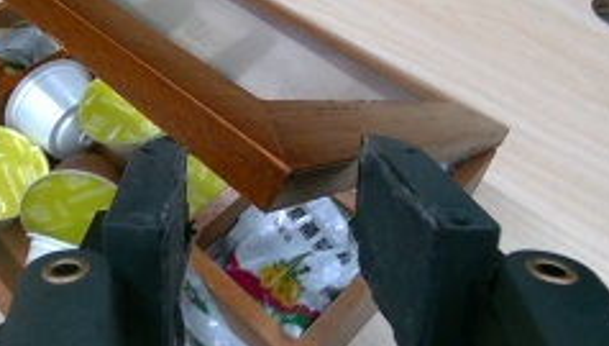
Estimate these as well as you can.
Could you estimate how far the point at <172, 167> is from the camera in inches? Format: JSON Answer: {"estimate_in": 3.3}
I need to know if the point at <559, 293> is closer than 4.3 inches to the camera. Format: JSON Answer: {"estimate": true}
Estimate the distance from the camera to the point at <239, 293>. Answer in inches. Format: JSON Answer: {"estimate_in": 8.0}
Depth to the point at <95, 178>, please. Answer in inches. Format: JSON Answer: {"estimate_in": 9.0}
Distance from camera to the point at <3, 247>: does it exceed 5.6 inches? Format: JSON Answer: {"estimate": true}
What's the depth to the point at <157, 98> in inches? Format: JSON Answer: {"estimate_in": 3.9}
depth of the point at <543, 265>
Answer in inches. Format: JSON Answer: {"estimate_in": 2.9}
